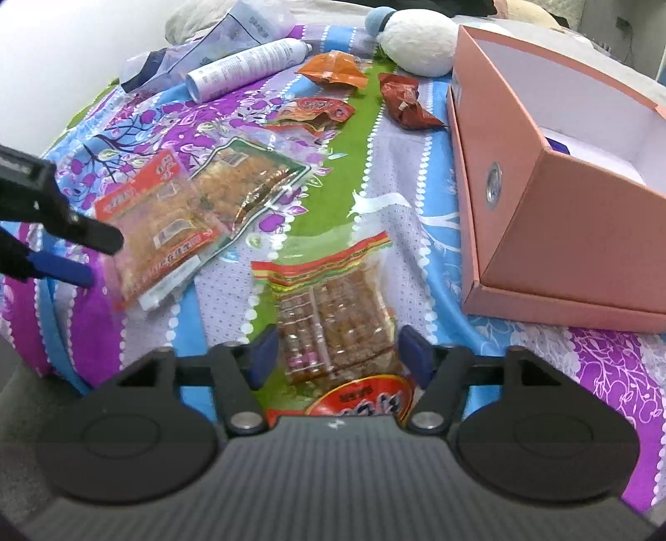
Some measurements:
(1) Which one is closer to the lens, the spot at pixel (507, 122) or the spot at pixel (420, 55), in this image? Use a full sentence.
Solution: For the spot at pixel (507, 122) versus the spot at pixel (420, 55), closer to the camera is the spot at pixel (507, 122).
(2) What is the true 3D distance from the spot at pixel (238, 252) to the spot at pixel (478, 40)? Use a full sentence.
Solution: The estimated distance from the spot at pixel (478, 40) to the spot at pixel (238, 252) is 35.3 cm.
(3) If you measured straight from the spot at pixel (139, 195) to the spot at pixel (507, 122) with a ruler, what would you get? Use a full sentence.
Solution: From the spot at pixel (139, 195) to the spot at pixel (507, 122) it is 29.7 cm.
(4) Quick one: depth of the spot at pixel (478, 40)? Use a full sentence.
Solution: The distance from the camera to the spot at pixel (478, 40) is 27.3 cm.
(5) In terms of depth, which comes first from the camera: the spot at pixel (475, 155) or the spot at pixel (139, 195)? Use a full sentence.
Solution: Depth-wise, of the spot at pixel (475, 155) and the spot at pixel (139, 195), the nearer is the spot at pixel (475, 155).
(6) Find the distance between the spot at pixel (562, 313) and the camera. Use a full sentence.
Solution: The camera is separated from the spot at pixel (562, 313) by 15.6 cm.
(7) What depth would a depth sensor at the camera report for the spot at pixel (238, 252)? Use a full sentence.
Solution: The distance between the camera and the spot at pixel (238, 252) comes out to 20.4 cm.
